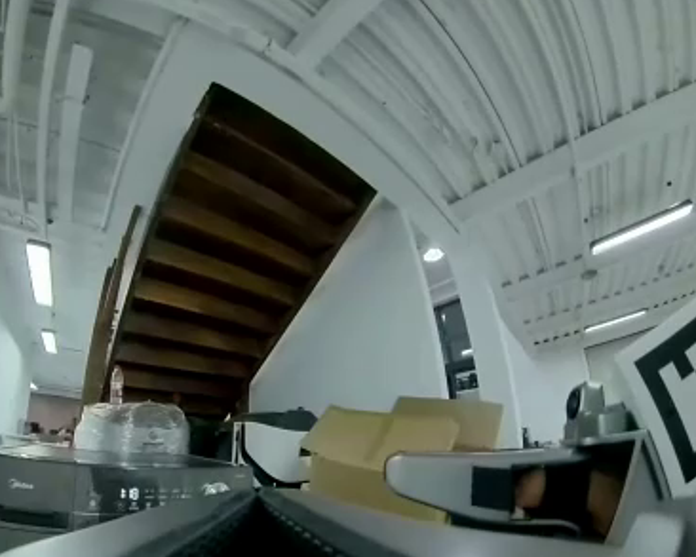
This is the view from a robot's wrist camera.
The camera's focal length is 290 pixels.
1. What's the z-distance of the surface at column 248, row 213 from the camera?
170.3 centimeters
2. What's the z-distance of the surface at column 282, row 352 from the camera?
226.6 centimeters
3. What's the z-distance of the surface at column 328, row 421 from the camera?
109.8 centimeters
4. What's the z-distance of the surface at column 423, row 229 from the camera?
226.3 centimeters
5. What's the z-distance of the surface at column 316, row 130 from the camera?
144.4 centimeters
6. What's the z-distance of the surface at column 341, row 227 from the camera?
211.6 centimeters
